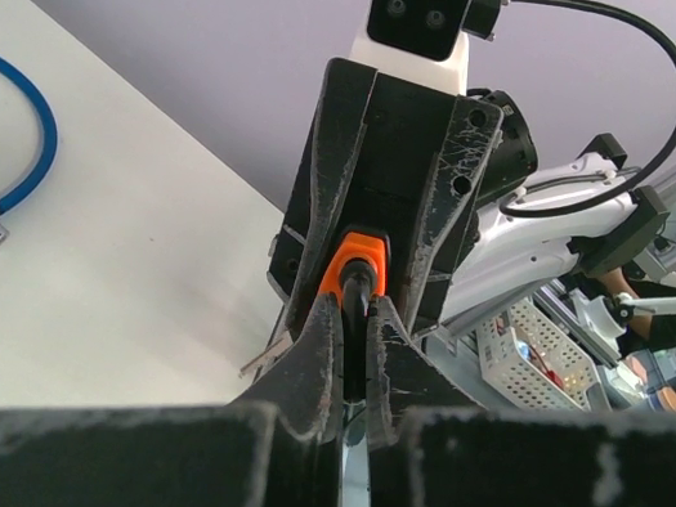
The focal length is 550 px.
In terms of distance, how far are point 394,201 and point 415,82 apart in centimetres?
5.9

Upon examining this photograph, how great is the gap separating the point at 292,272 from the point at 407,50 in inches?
4.52

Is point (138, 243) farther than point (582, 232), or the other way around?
point (138, 243)

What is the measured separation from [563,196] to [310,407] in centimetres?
42.6

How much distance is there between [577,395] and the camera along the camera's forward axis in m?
1.085

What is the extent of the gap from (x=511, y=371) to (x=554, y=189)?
52.2cm

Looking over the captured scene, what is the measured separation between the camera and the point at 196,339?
0.567 m

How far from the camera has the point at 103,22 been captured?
74.3cm

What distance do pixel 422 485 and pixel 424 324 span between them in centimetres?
20.7

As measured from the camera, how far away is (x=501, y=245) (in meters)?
0.450

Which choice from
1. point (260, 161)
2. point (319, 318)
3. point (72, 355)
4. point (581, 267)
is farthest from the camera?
point (260, 161)

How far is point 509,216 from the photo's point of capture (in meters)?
0.433

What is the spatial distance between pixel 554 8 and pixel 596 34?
6.5cm

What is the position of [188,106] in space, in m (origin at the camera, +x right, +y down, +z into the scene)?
(-0.212, -0.210, 0.793)

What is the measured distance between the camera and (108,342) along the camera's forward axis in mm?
497

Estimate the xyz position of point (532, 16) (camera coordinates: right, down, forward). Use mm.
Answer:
(241, -294, 663)

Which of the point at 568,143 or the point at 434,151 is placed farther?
the point at 568,143

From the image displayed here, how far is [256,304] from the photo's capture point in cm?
65.6

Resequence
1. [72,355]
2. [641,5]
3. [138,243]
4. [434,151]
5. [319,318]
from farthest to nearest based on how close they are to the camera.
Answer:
[641,5] → [138,243] → [72,355] → [434,151] → [319,318]

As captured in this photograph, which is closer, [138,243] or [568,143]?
[138,243]

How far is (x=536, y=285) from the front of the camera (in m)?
0.610

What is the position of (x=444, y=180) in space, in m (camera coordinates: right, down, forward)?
(0.043, -0.029, 0.219)

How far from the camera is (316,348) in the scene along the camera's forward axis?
10.2 cm
